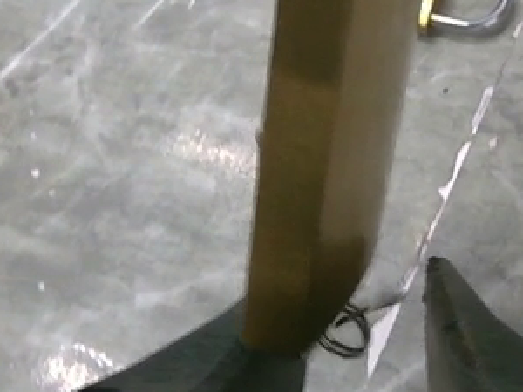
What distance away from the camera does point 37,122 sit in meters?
0.289

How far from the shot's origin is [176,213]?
10.32 inches

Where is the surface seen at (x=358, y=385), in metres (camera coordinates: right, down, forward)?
(0.032, 0.063, 0.227)

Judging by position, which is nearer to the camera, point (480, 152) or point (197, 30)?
point (480, 152)

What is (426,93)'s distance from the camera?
245mm

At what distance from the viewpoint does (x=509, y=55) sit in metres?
0.239

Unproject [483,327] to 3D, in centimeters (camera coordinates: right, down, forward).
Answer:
(3.3, 1.9, 9.8)

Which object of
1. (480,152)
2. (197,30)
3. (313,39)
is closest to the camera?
(313,39)

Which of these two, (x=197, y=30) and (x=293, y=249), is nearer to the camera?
(x=293, y=249)

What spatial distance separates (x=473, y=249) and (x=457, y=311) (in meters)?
0.128

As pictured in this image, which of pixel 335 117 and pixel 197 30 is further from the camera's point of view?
pixel 197 30

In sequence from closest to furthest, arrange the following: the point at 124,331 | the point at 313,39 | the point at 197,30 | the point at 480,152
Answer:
the point at 313,39
the point at 480,152
the point at 124,331
the point at 197,30

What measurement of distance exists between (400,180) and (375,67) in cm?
15.6

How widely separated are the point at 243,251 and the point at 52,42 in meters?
0.122

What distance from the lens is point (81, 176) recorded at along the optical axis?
0.278m

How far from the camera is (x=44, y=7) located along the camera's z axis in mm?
303

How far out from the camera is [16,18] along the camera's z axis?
1.003 feet

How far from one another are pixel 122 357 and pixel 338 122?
0.193 metres

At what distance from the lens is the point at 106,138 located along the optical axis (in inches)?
10.97

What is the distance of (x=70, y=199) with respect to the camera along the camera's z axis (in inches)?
10.88

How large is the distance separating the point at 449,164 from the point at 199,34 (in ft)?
0.369

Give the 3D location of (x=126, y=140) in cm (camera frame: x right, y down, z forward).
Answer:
(-5.0, -2.1, 27.6)

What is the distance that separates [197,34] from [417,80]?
0.295 feet
